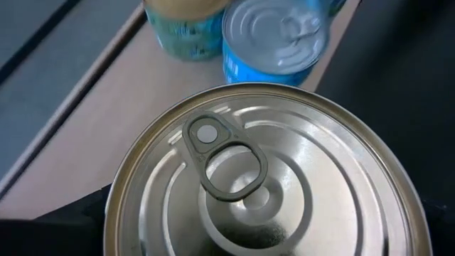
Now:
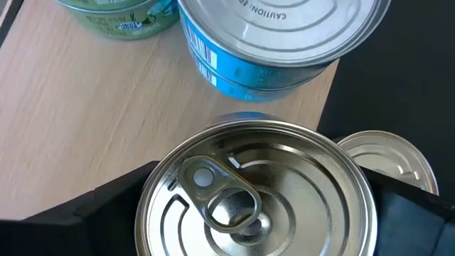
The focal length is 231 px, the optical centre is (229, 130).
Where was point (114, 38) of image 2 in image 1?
[179, 60]
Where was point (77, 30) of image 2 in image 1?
[160, 53]
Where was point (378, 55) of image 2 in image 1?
[349, 98]
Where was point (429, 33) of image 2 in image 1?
[387, 88]
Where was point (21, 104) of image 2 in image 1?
[120, 87]
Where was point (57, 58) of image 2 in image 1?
[145, 66]
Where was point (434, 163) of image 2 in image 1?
hidden
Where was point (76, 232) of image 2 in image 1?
on the gripper
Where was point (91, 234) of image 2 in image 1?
on the gripper
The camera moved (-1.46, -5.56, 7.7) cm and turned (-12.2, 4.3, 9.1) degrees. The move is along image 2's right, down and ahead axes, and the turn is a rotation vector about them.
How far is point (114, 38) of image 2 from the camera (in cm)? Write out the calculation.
In image 1: (179, 60)
Lens distortion: small
Without the rotation = (179, 60) rotated by (12.2, -4.3, -9.1) degrees = (139, 11)
Disparity in y = 11 - 38 = -27 px
Pixels from centre = 11 - 130 = -119 px
Depth = (focal length × move down - pixels from centre × move ahead) / disparity = (231 × (-5.56) - (-119) × 7.7) / (-27) = (-1284.36 - (-916.3)) / (-27) = -368.06 / (-27) = 13.6 cm
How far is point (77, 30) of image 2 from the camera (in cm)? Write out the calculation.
In image 1: (160, 53)
Lens distortion: small
Without the rotation = (160, 53) rotated by (12.2, -4.3, -9.1) degrees = (116, 6)
Disparity in x = 116 - 77 = 39 px
Pixels from centre = 116 - 229 = -113 px
Depth = (focal length × move right - pixels from centre × move ahead) / disparity = (231 × (-1.46) - (-113) × 7.7) / 39 = (-337.26 - (-870.1)) / 39 = 532.84 / 39 = 13.7 cm
